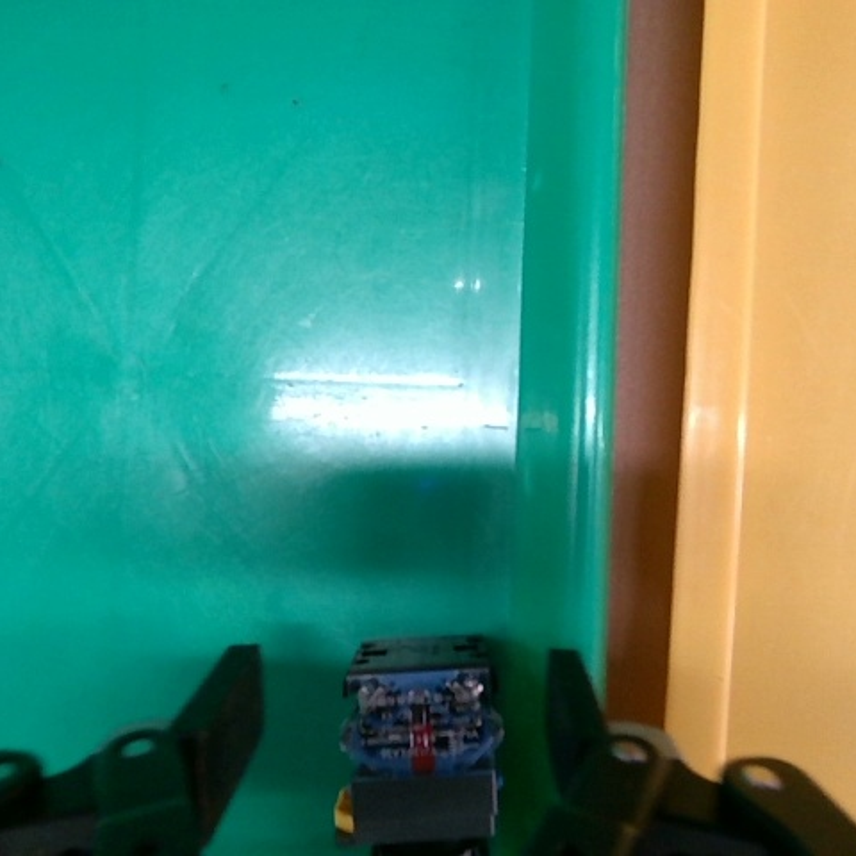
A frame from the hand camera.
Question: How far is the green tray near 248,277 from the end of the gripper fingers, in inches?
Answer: 4.5 in

